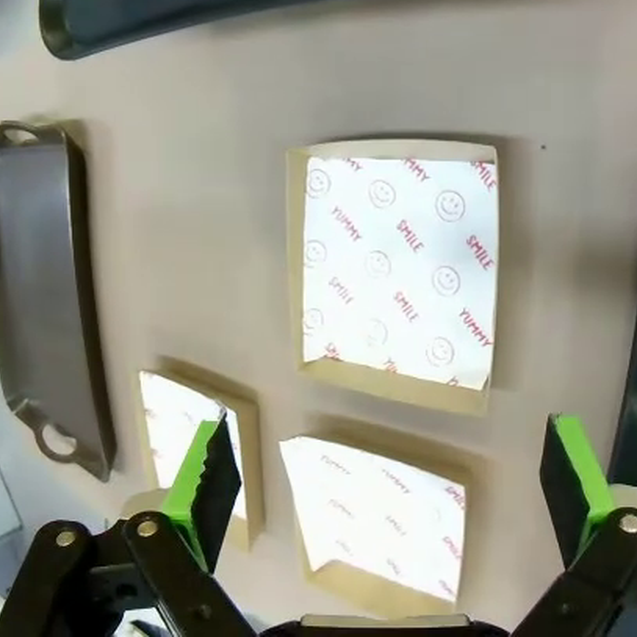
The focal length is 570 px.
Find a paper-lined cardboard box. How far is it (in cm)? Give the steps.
Location: (332, 367)
Edges: (392, 140), (392, 398)
Size in pixels = 398 − 140 = 258 px
Real size ≈ 15.8 cm
Depth = focal length × real size / size in pixels = 570 × 15.8 / 258 = 34.9 cm
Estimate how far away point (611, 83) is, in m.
0.260
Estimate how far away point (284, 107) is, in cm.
36.5
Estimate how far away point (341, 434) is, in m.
0.393
